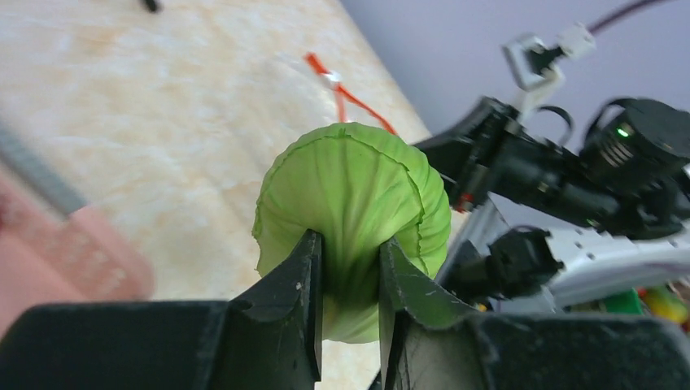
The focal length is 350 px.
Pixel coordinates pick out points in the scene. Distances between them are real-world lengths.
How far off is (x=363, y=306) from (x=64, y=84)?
0.336 meters

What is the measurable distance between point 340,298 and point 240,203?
0.863 ft

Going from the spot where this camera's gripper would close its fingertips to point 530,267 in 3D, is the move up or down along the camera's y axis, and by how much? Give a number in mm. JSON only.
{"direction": "down", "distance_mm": 78}

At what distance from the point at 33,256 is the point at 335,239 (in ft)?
0.783

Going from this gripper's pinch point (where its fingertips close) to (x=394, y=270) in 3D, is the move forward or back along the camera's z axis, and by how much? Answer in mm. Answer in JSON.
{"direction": "back", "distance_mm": 50}

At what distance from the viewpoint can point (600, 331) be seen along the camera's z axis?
3.2 centimetres

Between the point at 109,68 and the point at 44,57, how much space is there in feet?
0.156

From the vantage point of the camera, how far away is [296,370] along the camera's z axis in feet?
0.233

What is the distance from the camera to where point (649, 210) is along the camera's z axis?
1.000 ft

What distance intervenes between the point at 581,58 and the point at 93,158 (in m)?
0.748

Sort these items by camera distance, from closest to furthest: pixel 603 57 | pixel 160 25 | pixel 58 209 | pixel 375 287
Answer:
pixel 375 287 → pixel 58 209 → pixel 160 25 → pixel 603 57

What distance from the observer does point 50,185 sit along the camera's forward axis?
0.194 metres

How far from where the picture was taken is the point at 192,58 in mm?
413

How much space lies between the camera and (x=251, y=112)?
17.25 inches

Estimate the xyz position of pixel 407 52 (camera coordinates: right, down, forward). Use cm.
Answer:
(12.6, -31.8, 78.1)

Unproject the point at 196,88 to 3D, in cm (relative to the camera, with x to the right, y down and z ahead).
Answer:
(-17.6, -12.1, 39.8)

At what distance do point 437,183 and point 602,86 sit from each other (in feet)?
2.174

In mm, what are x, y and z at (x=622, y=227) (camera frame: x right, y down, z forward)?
(246, 29, 315)

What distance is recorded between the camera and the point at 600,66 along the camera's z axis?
0.619 m

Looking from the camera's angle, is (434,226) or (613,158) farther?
(613,158)

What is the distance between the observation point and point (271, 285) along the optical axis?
0.088 m

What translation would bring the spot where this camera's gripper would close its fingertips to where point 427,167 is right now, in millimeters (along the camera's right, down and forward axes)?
(33, -31, 1)

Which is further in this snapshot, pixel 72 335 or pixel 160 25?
pixel 160 25

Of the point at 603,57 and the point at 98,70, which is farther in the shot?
the point at 603,57

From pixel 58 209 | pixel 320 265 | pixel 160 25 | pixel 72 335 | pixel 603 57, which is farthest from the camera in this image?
pixel 603 57

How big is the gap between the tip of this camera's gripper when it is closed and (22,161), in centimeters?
18.8

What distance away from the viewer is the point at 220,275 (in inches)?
12.70
